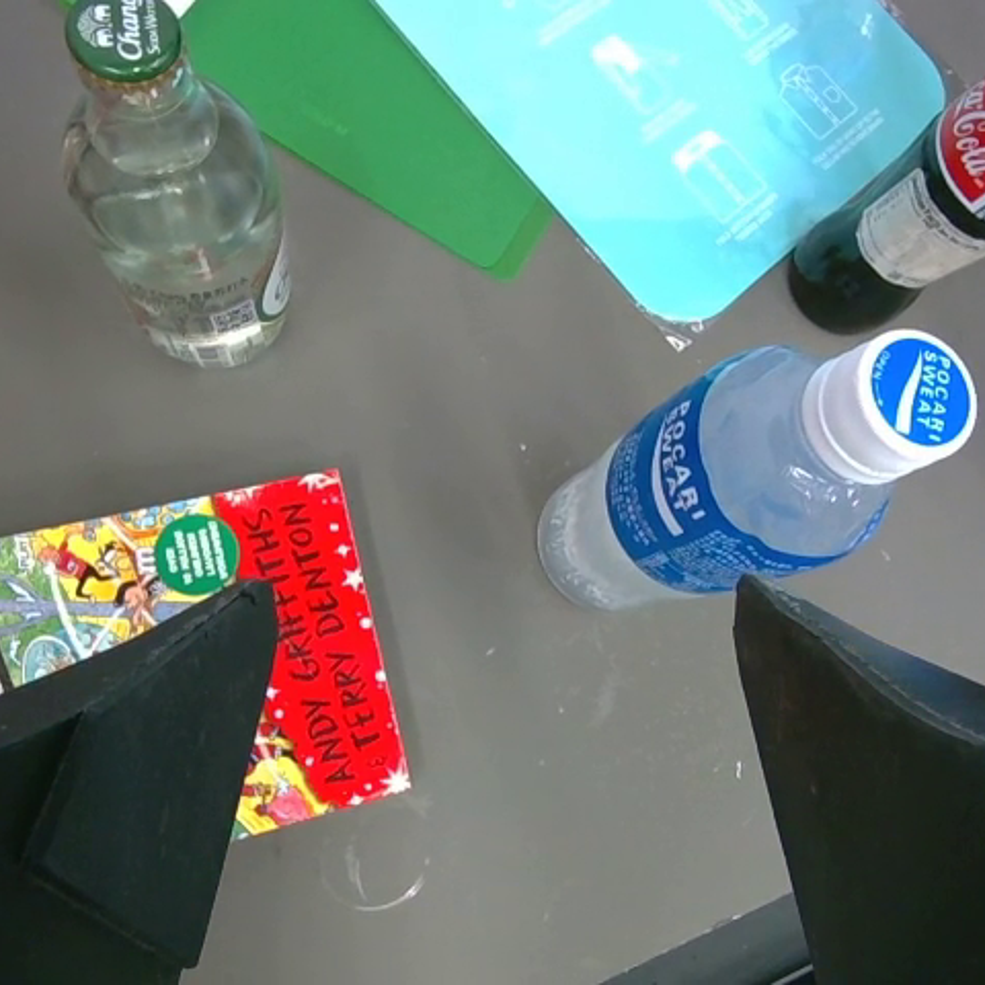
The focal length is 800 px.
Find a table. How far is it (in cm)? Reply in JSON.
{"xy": [507, 616], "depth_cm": 35.2}
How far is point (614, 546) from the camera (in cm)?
27.2
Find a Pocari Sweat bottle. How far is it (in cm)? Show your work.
Position in the image: (754, 473)
Opposite edges: (726, 359), (784, 575)
Apparent size = sqrt((784 - 726)^2 + (575 - 359)^2) = 224 px
Actual size ≈ 6.0 cm
Depth = focal length * actual size / apparent size = 800 * 6.0 / 224 = 21.4 cm
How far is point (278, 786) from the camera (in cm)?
30.1
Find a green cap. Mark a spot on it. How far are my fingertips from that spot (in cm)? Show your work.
Where the fingertips would meet: pixel (501, 597), depth ≈ 14.9 cm
Green cap: pixel (126, 35), depth ≈ 19.3 cm
Forward = object depth - fingertip depth = 19.3 - 14.9 = 4.4 cm
Right of the fingertips ≈ -9.1 cm
Down from the fingertips ≈ -13.1 cm
Straight-line distance = sqrt(forward^2 + right^2 + down^2) = sqrt(4.4^2 + (-9.1)^2 + (-13.1)^2) = 16.5 cm
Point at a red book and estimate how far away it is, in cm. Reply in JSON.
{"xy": [97, 616], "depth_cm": 30.0}
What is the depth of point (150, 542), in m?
0.307
